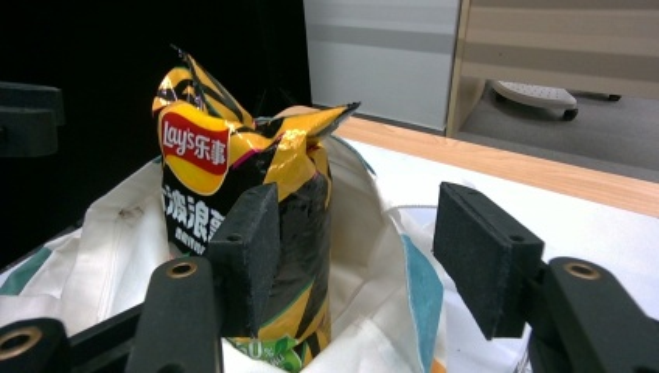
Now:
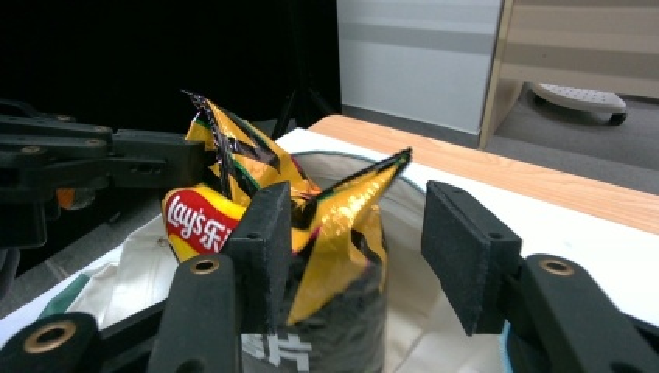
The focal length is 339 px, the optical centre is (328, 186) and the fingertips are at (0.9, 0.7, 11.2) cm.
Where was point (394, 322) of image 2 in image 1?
[335, 273]
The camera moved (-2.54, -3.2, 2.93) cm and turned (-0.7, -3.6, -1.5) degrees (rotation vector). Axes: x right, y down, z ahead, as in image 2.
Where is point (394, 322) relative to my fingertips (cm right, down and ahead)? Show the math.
In image 1: (335, 273)
Lens distortion: small
With the camera's turn undone = (335, 273) rotated by (0.7, 3.6, 1.5) degrees = (354, 269)
Shift in y = 269 - 322 = -53 px
Pixels from centre = 269 - 186 = 83 px
Depth = (focal length * move down - pixels from centre * move ahead) / shift = (339 * (-3.2) - 83 * 2.93) / (-53) = (-1084.8 - 243.19) / (-53) = -1327.99 / (-53) = 25.1 cm
Right of the camera = (x - centre x) * depth / focal length = (394 - 328) * 25.1 / 339 = 4.9 cm
Down from the camera = (y - centre y) * depth / focal length = (322 - 186) * 25.1 / 339 = 10.1 cm
From the fingertips = (right, down, depth) - fingertips = (4.9, 10.1, 25.1) - (0.9, 0.7, 11.2) = (4.0, 9.4, 13.9) cm
Between the fingers? no
